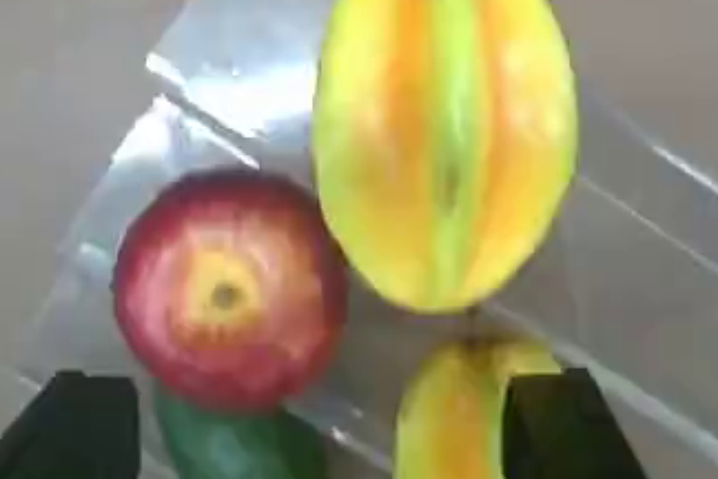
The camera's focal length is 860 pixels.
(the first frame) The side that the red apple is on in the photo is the left.
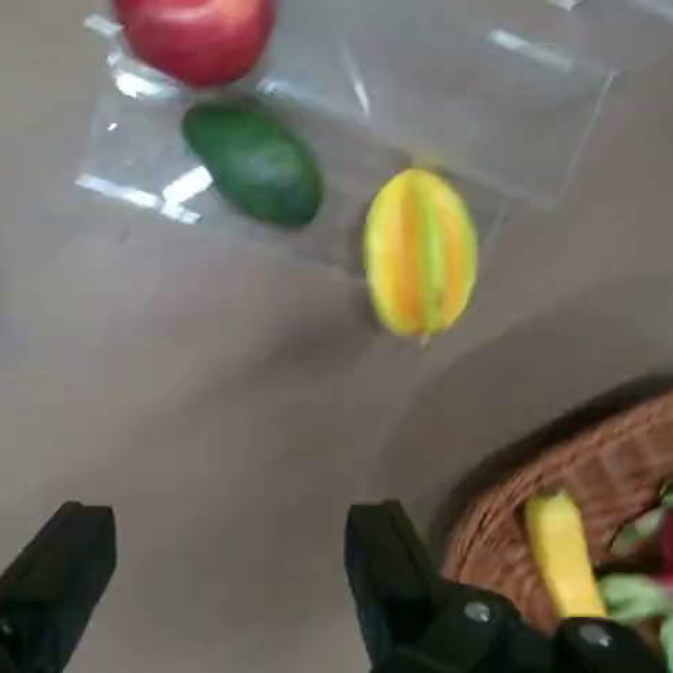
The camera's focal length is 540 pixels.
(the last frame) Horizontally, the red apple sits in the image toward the left.
